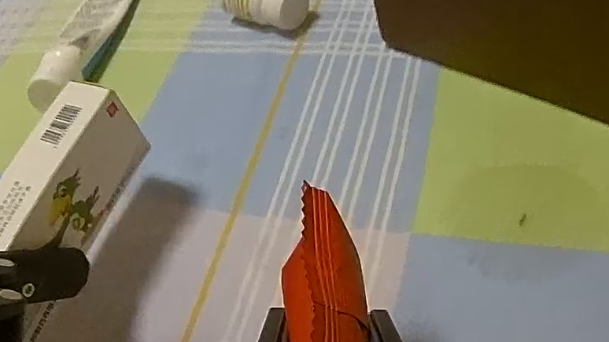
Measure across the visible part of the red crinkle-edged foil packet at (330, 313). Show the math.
True size ~ 1.8 cm
Endpoints: (284, 317), (369, 311)
Size in the image = sqrt((369 - 284)**2 + (317 - 311)**2) = 85 px
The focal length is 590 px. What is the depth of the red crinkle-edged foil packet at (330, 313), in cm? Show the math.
Distance = focal length * true size / size in the image = 590 * 1.8 / 85 = 12.5 cm
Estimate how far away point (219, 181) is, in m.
0.265
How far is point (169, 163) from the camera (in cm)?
27.8
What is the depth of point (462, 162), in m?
0.245
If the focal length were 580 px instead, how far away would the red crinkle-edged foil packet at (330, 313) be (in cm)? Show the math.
Distance = focal length * true size / size in the image = 580 * 1.8 / 85 = 12.3 cm
